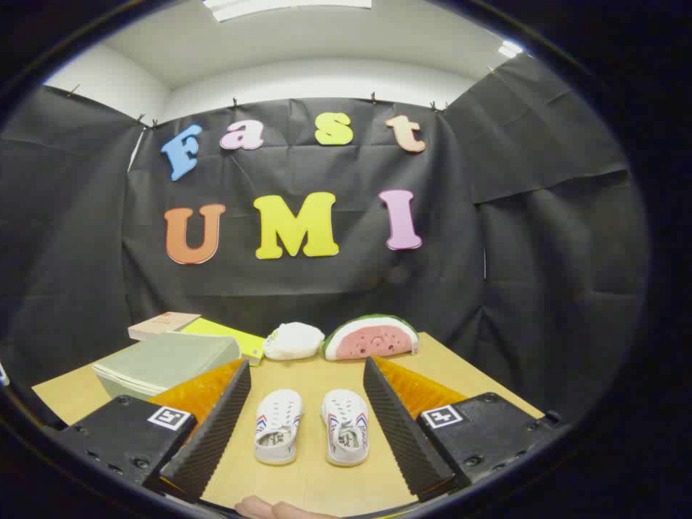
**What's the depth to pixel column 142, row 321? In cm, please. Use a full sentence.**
Relative to the camera, pixel column 142, row 321 sits at a depth of 74.8 centimetres.

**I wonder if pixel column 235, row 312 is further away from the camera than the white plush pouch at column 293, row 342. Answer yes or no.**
Yes.

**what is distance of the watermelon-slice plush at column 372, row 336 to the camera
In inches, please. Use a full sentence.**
Looking through the camera, the watermelon-slice plush at column 372, row 336 is about 24.0 inches away.

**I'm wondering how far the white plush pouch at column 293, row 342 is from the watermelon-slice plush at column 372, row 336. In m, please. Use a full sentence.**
The watermelon-slice plush at column 372, row 336 and the white plush pouch at column 293, row 342 sit about 0.218 metres from each other.

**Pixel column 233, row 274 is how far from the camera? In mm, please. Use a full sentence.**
From where the picture was taken, pixel column 233, row 274 is about 863 millimetres away.

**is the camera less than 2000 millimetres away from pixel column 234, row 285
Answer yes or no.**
Yes.

